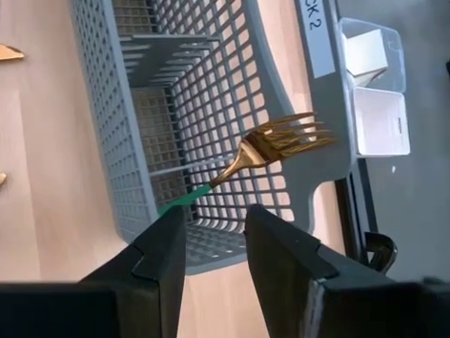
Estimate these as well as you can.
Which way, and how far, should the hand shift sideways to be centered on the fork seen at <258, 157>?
right: 0.036 metres

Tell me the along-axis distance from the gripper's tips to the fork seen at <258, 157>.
~0.094 metres

